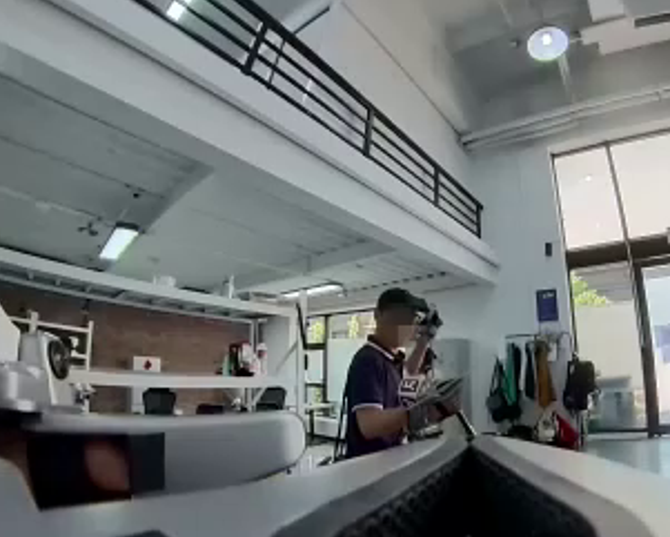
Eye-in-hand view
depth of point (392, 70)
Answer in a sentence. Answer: In this image, the depth of point (392, 70) is roughly 12.6 feet.
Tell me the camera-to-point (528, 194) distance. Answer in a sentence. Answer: The distance between the lens and point (528, 194) is 14.0 feet.
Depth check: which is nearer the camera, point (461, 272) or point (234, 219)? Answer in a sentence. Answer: From the camera's viewpoint, the closer of point (461, 272) and point (234, 219) is point (234, 219).
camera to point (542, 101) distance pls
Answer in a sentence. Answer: In camera coordinates, point (542, 101) has a depth of 13.7 feet.
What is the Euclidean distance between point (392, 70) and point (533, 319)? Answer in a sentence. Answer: Measured point to point, point (392, 70) and point (533, 319) are 12.2 feet apart.
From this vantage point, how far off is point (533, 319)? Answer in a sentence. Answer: Along the camera's viewing axis, point (533, 319) is 12.5 feet out.
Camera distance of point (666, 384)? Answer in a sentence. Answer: The depth of point (666, 384) is 8.5 feet.
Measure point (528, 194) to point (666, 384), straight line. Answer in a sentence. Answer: Point (528, 194) and point (666, 384) sit about 10.9 feet from each other.
